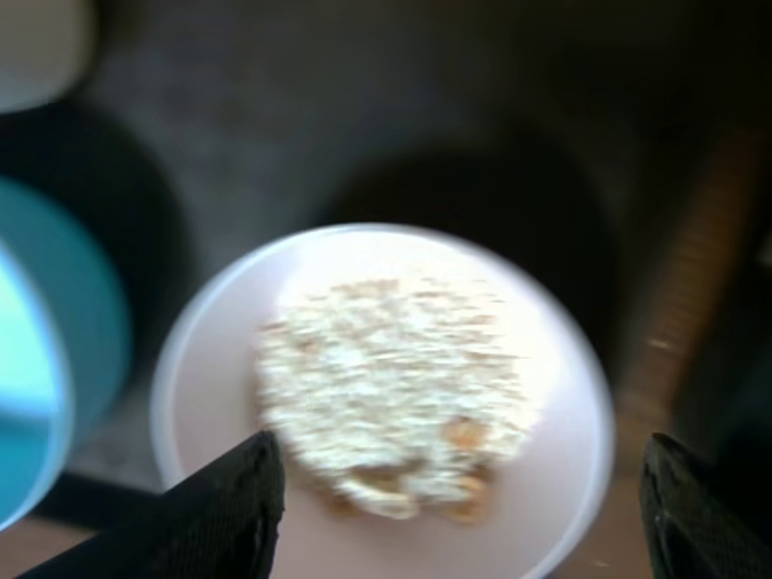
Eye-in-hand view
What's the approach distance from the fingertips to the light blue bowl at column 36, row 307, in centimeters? 4 cm
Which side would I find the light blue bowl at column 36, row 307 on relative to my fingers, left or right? Left
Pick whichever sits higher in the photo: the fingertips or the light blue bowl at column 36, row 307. The light blue bowl at column 36, row 307
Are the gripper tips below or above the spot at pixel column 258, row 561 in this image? Above
